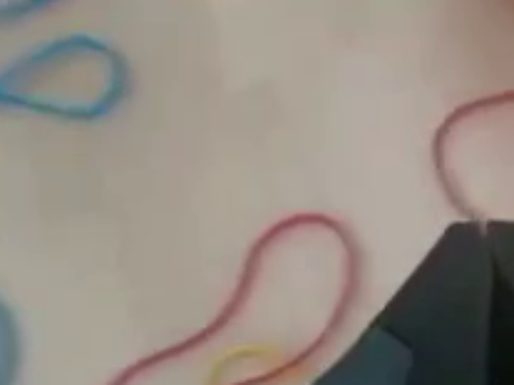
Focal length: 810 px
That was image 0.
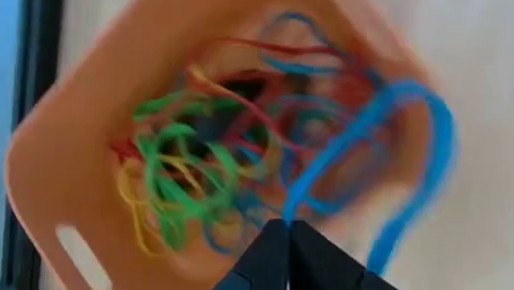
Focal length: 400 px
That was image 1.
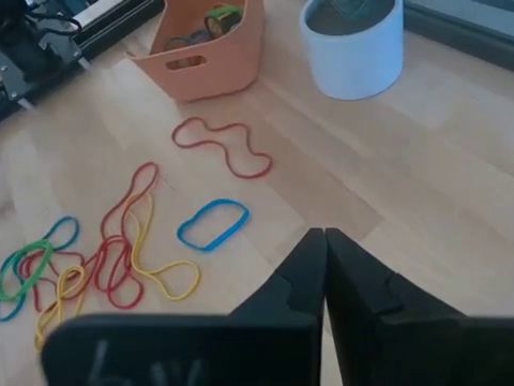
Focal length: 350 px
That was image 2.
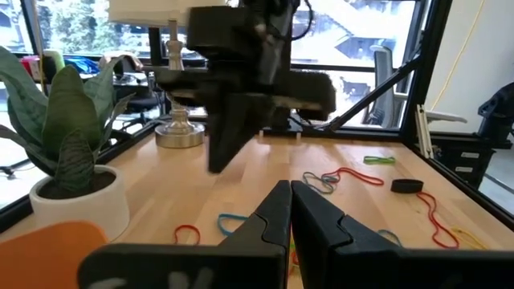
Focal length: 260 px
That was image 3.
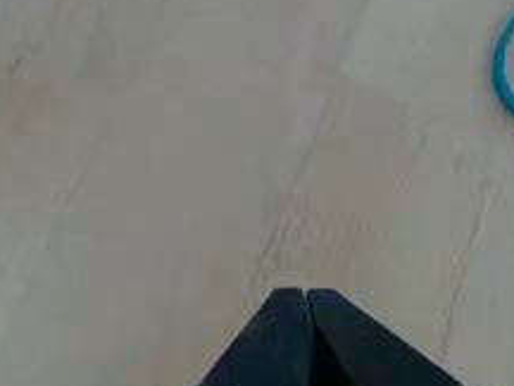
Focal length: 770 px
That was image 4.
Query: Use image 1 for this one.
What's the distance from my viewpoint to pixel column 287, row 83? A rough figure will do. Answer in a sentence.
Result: That's 23 cm.
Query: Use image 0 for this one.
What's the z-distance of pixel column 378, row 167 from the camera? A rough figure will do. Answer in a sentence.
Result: The depth is 24 cm.
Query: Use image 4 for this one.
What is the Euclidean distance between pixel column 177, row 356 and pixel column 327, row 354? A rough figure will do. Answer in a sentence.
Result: That's roughly 9 cm.
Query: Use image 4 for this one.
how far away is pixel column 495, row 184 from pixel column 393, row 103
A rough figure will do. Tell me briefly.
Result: Around 3 cm.
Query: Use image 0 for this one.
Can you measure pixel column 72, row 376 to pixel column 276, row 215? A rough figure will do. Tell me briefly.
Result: About 7 cm.
